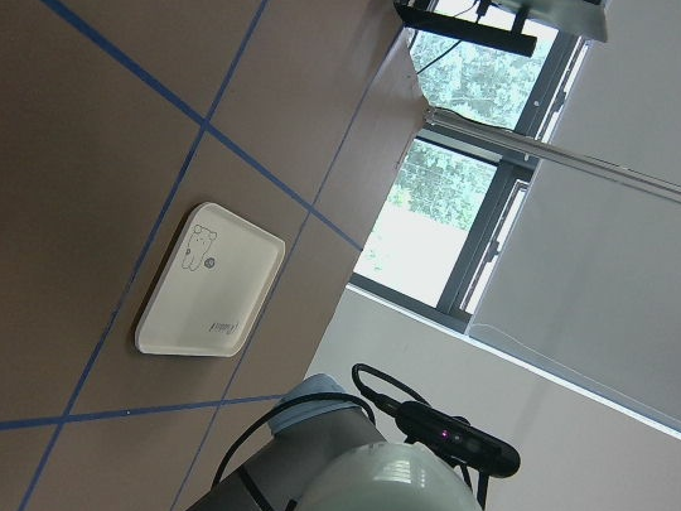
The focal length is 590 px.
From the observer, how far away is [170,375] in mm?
882

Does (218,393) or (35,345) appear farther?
(218,393)

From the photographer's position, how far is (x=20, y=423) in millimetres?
640

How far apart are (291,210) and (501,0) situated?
0.590 metres

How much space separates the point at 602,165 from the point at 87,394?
1163 millimetres

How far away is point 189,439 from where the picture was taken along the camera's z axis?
101.9 centimetres

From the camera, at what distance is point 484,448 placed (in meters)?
0.411

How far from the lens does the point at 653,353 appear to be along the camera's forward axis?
219.9 centimetres

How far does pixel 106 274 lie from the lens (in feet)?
2.206

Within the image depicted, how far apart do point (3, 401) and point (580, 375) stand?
212.5 cm

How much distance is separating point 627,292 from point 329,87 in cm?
175.7

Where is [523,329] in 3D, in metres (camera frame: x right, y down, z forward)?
(0.743, 0.302, 2.366)

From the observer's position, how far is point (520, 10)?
1166 millimetres

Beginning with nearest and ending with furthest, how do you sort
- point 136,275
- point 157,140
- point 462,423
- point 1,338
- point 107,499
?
point 462,423 → point 1,338 → point 157,140 → point 136,275 → point 107,499

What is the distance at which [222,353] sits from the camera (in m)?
0.993

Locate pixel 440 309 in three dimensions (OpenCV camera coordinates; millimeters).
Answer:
(449, 243, 2618)

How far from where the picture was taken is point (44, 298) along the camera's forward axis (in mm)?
603

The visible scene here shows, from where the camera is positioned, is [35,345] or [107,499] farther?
[107,499]

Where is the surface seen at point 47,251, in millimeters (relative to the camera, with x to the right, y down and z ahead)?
(-292, -4, 583)

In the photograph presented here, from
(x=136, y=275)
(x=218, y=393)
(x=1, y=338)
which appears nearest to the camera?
(x=1, y=338)

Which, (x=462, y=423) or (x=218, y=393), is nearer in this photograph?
(x=462, y=423)

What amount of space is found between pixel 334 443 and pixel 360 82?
2.447 feet

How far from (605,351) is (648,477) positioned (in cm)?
46.7
